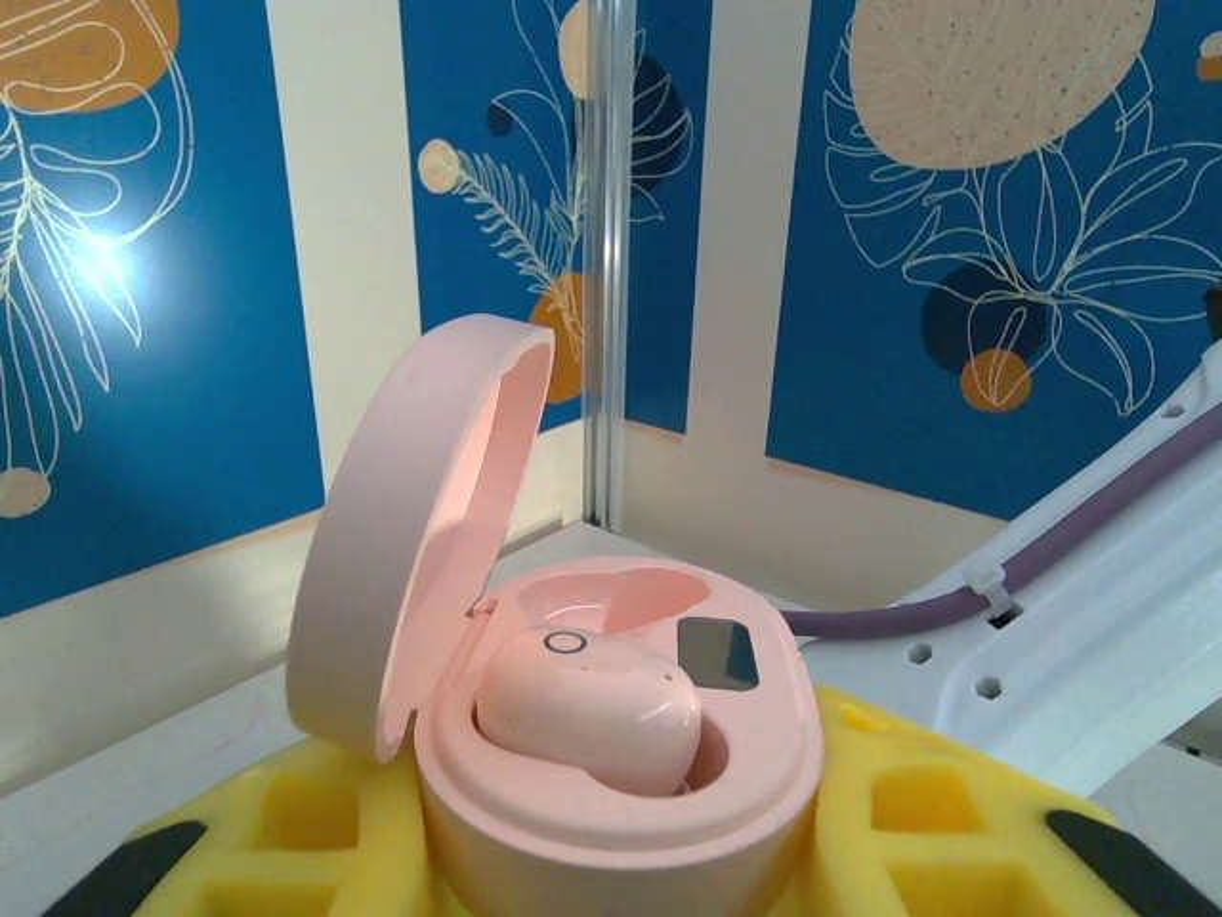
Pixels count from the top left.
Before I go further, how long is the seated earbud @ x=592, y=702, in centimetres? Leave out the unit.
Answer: 2.1
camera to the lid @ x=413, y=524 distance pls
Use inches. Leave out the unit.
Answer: 2.4
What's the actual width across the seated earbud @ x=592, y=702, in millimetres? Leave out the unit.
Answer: 13
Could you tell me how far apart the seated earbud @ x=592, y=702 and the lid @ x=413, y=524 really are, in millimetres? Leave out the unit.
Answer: 23
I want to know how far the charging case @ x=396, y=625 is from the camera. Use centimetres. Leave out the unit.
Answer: 6.1
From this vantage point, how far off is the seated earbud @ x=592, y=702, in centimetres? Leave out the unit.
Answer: 6.7
